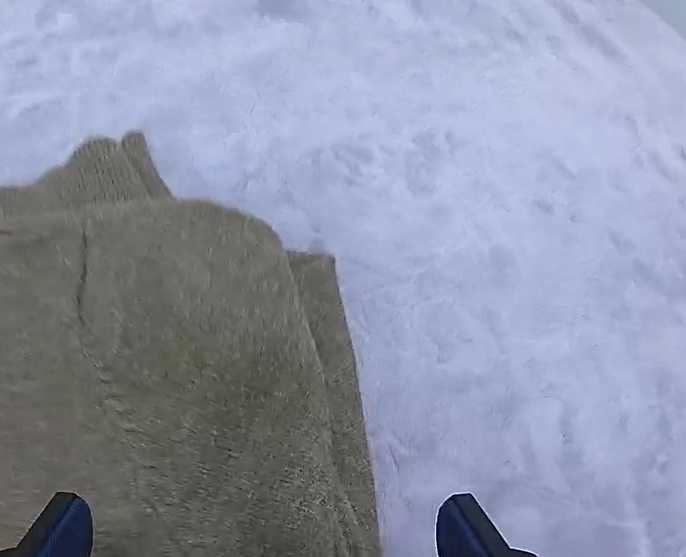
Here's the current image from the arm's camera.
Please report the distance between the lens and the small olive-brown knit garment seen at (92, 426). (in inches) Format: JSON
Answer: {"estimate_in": 6.1}
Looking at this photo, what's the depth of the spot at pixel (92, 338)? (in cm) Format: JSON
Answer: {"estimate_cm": 17.1}
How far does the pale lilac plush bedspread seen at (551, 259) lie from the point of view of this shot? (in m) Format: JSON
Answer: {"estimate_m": 0.265}
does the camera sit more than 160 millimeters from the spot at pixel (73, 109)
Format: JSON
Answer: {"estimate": true}
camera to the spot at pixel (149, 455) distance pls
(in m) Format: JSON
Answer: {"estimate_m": 0.155}
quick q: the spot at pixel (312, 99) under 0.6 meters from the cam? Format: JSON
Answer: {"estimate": true}
